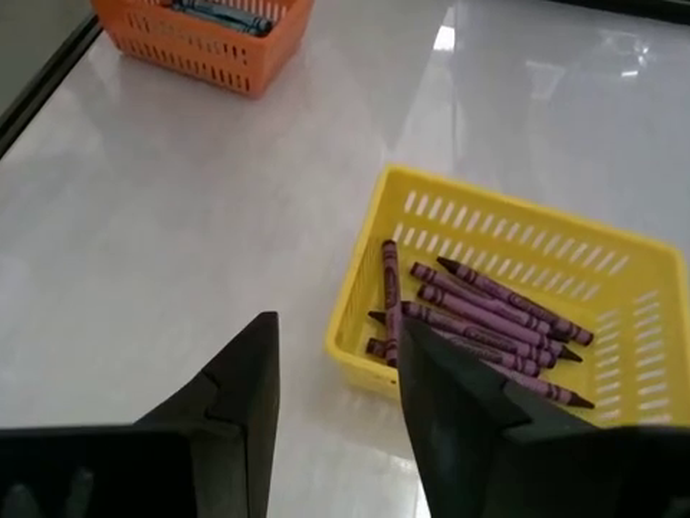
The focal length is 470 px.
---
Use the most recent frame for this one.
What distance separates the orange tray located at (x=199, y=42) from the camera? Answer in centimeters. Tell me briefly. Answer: 32.5 cm, roughly.
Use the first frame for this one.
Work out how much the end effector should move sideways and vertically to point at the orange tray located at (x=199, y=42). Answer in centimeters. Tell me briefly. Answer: Adjust 8.1 cm left and 8.5 cm up.
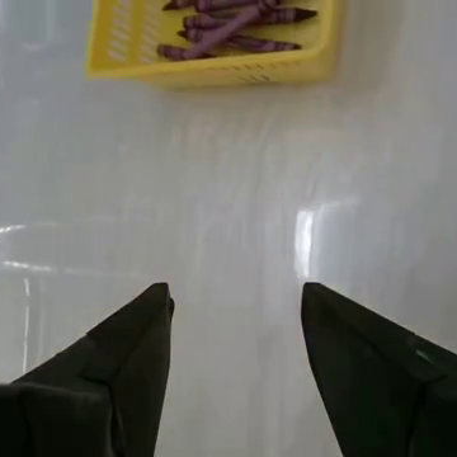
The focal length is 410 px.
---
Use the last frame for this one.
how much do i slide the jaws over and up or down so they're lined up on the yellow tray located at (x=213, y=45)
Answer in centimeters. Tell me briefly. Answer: Move 0.1 cm left and 7.8 cm up.
